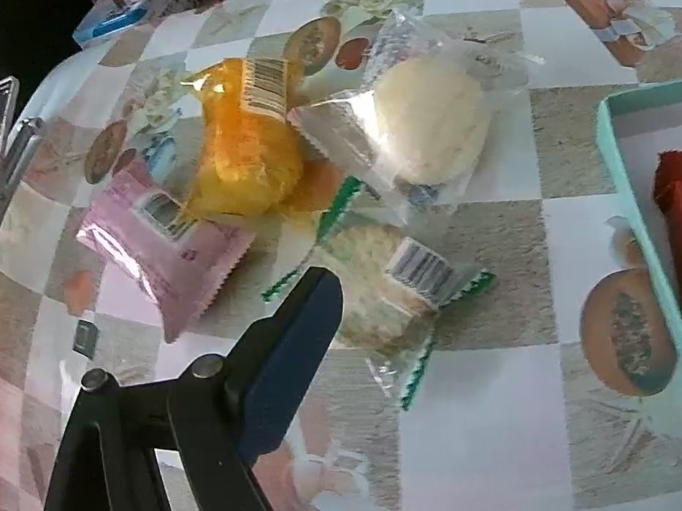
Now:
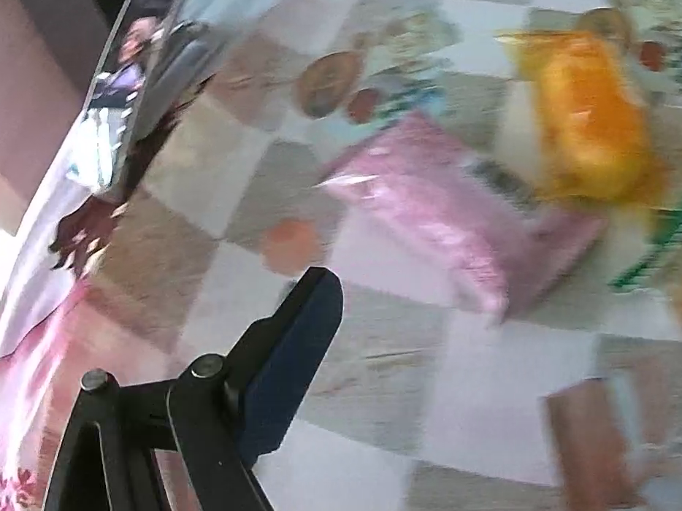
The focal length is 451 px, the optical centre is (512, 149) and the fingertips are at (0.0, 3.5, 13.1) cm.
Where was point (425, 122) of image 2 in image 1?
[129, 172]
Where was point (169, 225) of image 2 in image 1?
[10, 290]
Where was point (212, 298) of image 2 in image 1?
[40, 342]
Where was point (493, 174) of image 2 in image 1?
[155, 207]
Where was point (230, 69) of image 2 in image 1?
[41, 157]
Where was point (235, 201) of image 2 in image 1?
[49, 263]
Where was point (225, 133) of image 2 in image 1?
[39, 210]
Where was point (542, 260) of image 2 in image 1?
[196, 278]
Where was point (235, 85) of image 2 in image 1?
[46, 168]
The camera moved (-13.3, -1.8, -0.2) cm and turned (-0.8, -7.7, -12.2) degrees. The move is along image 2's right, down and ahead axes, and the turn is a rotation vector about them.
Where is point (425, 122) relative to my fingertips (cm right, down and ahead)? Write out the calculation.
In image 1: (129, 172)
Lens distortion: too large to triangulate
Depth by eye ≈ 19.5 cm
Right of the camera = (x - centre x) × depth / focal length = (425 - 512) × 19.5 / 451 = -3.8 cm
Down from the camera = (y - centre y) × depth / focal length = (122 - 149) × 19.5 / 451 = -1.2 cm
From the fingertips = (right, down, depth) - fingertips = (-3.8, -1.2, 19.5) - (0.0, 3.5, 13.1) = (-3.8, -4.7, 6.4) cm
Would closing now pinch that exact spot? no
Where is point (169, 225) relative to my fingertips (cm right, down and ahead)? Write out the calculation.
In image 1: (10, 290)
Lens distortion: too large to triangulate
Depth by eye ≈ 17.4 cm
Right of the camera ≈ -17.1 cm
Down from the camera ≈ 3.8 cm
From the fingertips = (right, down, depth) - fingertips = (-17.1, 3.8, 17.4) - (0.0, 3.5, 13.1) = (-17.1, 0.3, 4.3) cm
Would closing now pinch that exact spot? no
